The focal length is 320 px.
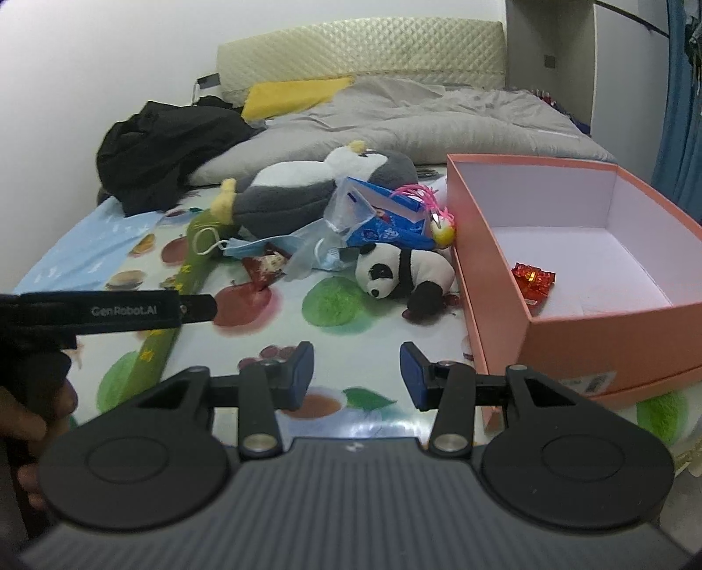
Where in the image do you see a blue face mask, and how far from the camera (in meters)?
[250, 246], 0.425 meters

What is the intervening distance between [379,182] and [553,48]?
7.113 feet

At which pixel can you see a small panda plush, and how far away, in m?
[402,272], 0.348 m

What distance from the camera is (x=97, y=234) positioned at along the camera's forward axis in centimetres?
64.8

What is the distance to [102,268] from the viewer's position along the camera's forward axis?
0.507m

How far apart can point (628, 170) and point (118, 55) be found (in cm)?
375.3

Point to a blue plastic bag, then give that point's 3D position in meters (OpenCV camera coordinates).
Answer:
[381,223], at (0.029, -0.053, 0.360)

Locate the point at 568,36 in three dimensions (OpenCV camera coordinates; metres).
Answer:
(1.348, -1.488, 1.313)

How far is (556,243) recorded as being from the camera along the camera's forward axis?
43.2 cm

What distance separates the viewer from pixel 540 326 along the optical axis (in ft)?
0.519

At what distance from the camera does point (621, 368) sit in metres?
0.174

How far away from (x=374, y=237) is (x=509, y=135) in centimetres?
58.4

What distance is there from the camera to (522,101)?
113.6 cm

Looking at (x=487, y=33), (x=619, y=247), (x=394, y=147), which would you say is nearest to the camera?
(x=619, y=247)

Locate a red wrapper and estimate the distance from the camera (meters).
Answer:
(533, 281), 0.338 meters

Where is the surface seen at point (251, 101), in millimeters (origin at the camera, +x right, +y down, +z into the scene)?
(-607, -991, 1653)

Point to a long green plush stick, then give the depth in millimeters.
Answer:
(155, 354), 297 millimeters

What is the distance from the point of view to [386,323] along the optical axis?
343 mm

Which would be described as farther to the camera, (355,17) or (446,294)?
(355,17)

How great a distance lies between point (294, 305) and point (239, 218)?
0.154 m

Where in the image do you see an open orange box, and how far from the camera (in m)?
(566, 281), 0.360 m

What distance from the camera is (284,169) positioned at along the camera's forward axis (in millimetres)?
476

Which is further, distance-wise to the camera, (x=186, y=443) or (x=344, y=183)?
(x=344, y=183)
